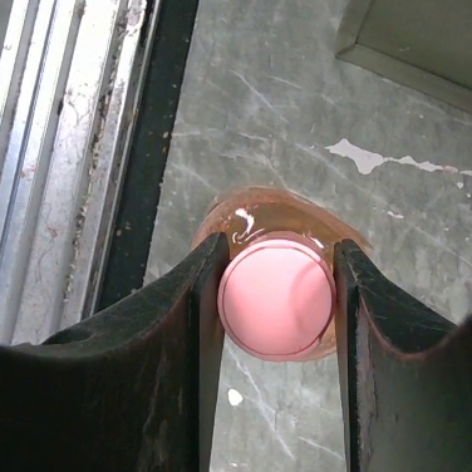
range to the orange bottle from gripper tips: 3.0 cm
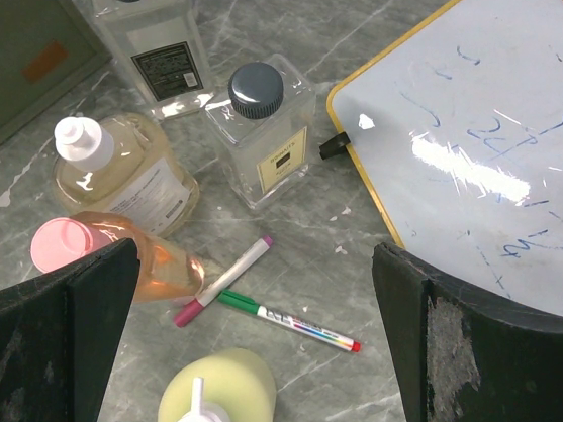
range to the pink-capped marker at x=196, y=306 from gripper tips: 25.5 cm
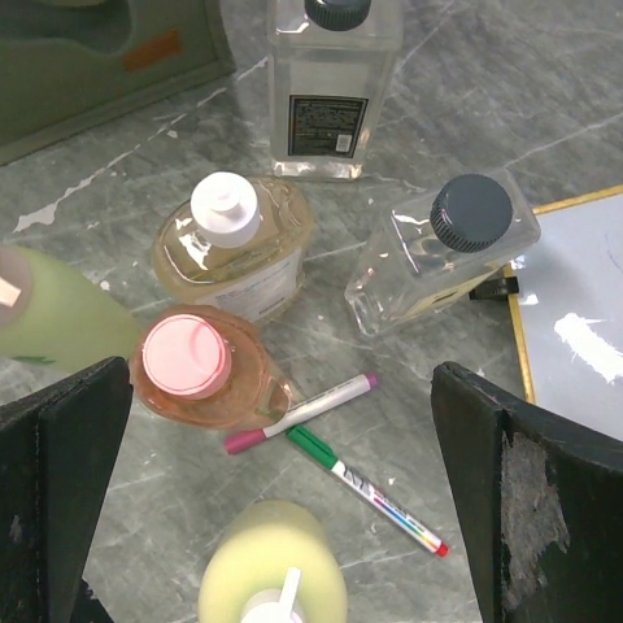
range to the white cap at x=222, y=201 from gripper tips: 9.8 cm
